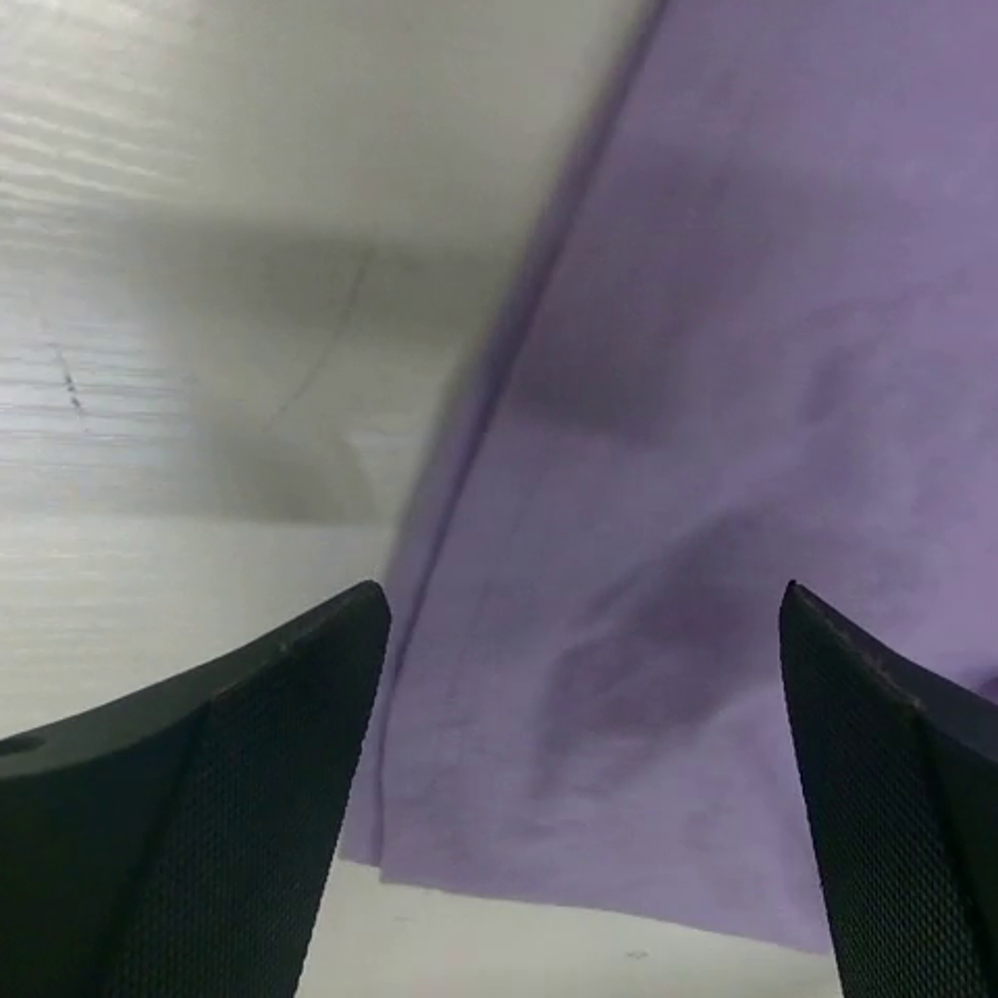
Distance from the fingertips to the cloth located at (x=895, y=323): 9.0 centimetres.
